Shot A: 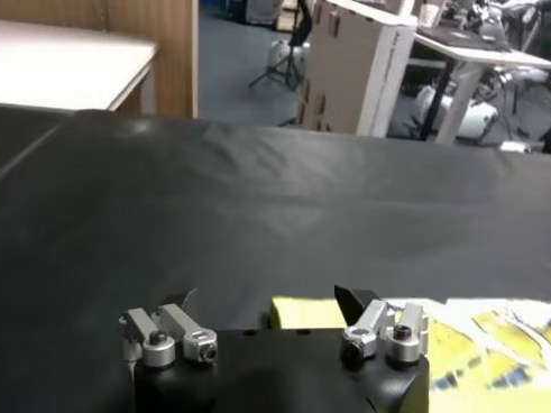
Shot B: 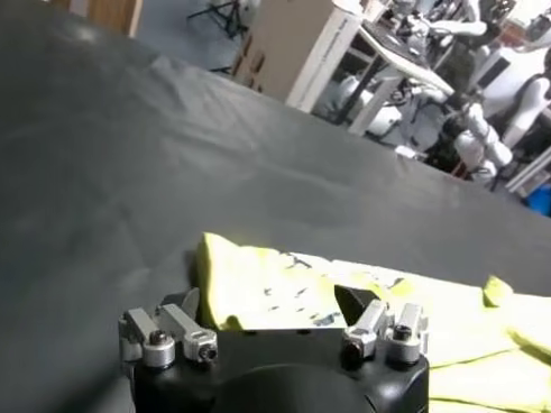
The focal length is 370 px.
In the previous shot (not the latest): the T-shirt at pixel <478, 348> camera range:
28.1cm
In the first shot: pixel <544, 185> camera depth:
55.4cm
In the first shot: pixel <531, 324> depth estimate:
30.7cm
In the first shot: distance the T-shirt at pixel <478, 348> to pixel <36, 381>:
30.1cm
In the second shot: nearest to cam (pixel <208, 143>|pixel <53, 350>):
pixel <53, 350>
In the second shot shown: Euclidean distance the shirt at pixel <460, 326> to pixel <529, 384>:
8.6cm
